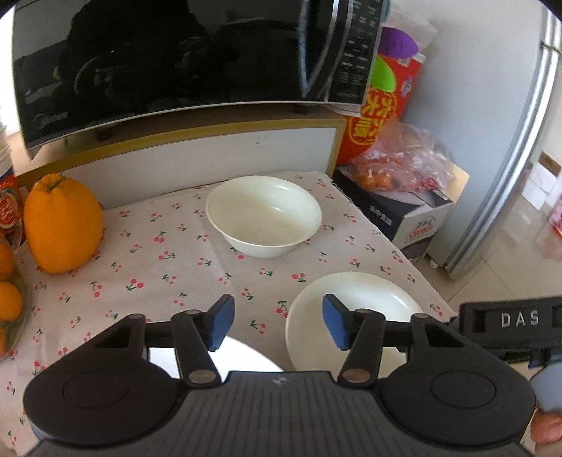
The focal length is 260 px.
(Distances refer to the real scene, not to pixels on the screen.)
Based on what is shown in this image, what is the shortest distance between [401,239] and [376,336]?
1.784 ft

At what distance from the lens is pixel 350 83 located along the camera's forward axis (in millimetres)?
311

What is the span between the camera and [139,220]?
282 mm

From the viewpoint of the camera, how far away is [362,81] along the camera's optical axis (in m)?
0.315

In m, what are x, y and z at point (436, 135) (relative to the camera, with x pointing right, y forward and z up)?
(0.446, 0.597, 0.292)

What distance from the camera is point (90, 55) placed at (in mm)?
149

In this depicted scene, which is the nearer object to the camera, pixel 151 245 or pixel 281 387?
pixel 281 387

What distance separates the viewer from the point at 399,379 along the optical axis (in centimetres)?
5.4

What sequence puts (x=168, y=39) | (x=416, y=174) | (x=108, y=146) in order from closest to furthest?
(x=168, y=39) < (x=108, y=146) < (x=416, y=174)

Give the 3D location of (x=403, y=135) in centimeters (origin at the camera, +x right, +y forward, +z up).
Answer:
(28.4, 51.1, 23.5)

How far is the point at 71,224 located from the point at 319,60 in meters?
0.311

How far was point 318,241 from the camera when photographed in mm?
298

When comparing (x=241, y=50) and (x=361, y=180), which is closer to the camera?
(x=241, y=50)

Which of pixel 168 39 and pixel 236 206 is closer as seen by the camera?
pixel 168 39

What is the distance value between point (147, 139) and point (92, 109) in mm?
98

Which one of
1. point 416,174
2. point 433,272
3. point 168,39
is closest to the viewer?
point 168,39

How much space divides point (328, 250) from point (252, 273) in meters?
0.093

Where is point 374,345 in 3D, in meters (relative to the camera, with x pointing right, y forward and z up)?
(0.030, 0.073, -0.034)

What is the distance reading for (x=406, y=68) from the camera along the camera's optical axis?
18.74 inches

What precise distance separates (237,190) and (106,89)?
0.613 feet

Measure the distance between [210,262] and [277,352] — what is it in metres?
0.111

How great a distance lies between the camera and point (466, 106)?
482 mm

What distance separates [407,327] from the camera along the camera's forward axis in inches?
3.36
